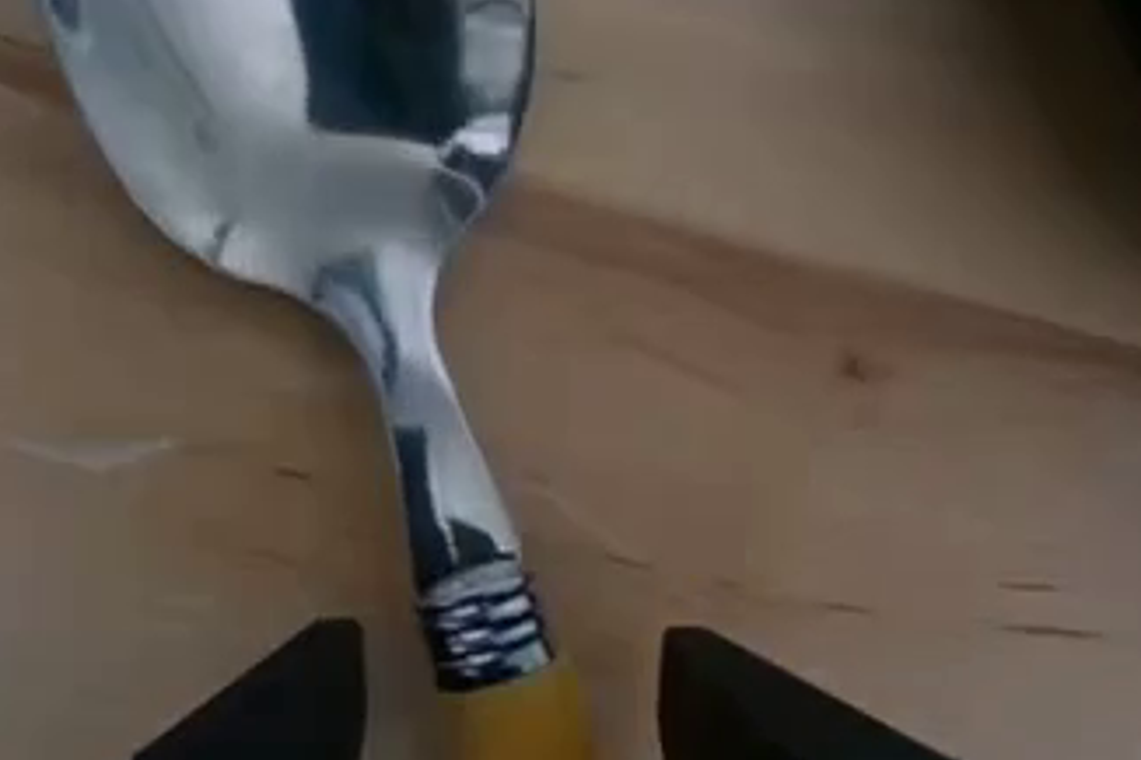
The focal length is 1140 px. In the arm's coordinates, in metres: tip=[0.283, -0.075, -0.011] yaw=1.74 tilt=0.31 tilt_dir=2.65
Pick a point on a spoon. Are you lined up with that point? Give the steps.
Spoon: pixel (418, 372)
Spot straight below the gripper: (523, 685)
Gap right in the picture: about -0.011 m
Gap up in the picture: about 0.030 m
Picture right, in the arm's axes = (cos(yaw), sin(yaw)) = (cos(1.74), sin(1.74)) = (-0.168, 0.986)
Picture up, in the arm's axes = (-sin(yaw), cos(yaw)) = (-0.986, -0.168)
Move = gap right * picture right + gap up * picture up = -0.011 * (-0.168, 0.986) + 0.030 * (-0.986, -0.168) = (-0.028, -0.016) m
Goal = tip + move = (0.283, -0.075) + (-0.028, -0.016) = (0.255, -0.091) m
Distance to move = sqrt((-0.028)^2 + (-0.016)^2) = 0.032 m
Lined up (within 0.02 m)? 0.032 >= 0.02, so no
